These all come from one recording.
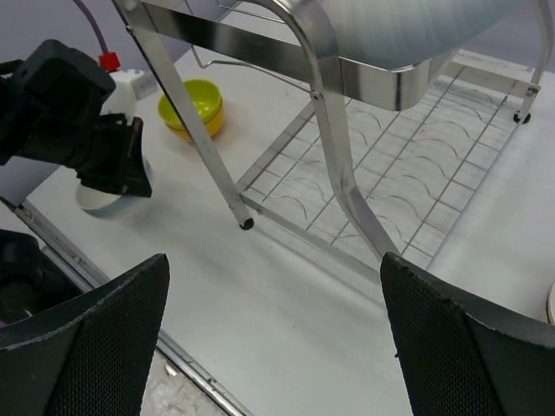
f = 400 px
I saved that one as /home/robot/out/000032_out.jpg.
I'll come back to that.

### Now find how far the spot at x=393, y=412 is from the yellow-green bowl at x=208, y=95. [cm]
57.9 centimeters

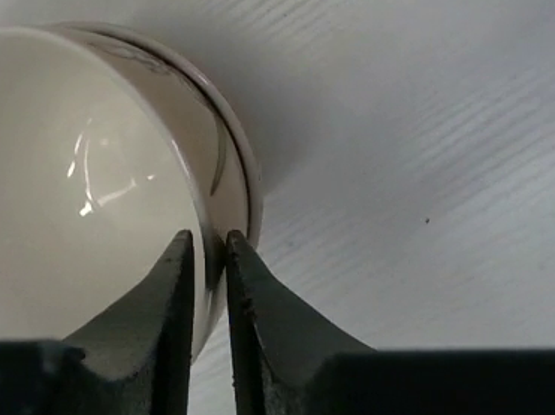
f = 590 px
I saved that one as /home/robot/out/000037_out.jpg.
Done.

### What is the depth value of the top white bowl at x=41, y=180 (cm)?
20.7 centimeters

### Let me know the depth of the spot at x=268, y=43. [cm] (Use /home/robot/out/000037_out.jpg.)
22.5 centimeters

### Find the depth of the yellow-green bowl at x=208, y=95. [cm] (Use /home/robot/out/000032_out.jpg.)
72.2 centimeters

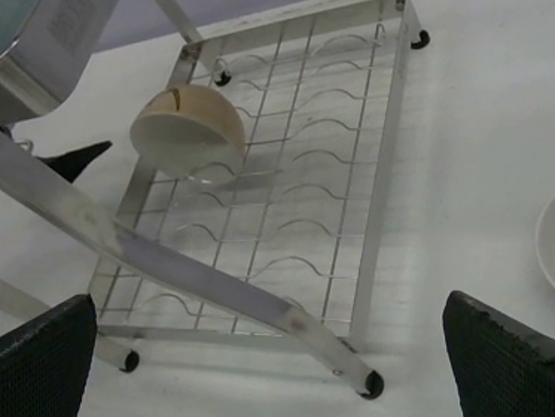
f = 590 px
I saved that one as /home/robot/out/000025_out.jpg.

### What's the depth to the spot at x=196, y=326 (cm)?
51.8 centimeters

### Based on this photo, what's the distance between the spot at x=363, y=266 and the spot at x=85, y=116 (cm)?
56.3 centimeters

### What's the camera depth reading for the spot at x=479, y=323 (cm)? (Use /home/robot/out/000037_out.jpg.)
24.7 centimeters

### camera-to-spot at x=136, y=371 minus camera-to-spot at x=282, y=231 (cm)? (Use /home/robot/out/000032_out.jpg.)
-48.4 centimeters

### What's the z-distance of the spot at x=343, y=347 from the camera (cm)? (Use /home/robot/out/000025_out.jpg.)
41.3 centimeters

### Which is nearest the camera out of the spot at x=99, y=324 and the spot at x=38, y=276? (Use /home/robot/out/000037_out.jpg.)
the spot at x=99, y=324

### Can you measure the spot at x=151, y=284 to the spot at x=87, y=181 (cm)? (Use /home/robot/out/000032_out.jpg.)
40.8 centimeters

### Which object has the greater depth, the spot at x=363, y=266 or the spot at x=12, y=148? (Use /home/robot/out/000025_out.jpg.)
the spot at x=363, y=266

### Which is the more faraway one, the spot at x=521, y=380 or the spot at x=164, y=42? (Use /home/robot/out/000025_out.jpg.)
the spot at x=164, y=42

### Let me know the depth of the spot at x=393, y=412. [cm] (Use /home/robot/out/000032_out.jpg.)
44.5 centimeters

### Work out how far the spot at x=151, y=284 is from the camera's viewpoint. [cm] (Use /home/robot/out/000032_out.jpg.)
13.1 centimeters

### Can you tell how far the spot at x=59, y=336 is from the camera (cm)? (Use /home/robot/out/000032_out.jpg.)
7.6 centimeters

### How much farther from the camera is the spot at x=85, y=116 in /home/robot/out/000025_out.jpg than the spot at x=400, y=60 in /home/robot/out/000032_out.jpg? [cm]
67.4 centimeters

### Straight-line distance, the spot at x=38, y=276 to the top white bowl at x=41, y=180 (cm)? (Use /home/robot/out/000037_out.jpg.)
3.5 centimeters

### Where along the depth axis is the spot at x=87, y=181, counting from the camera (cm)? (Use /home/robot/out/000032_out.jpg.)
48.5 centimeters

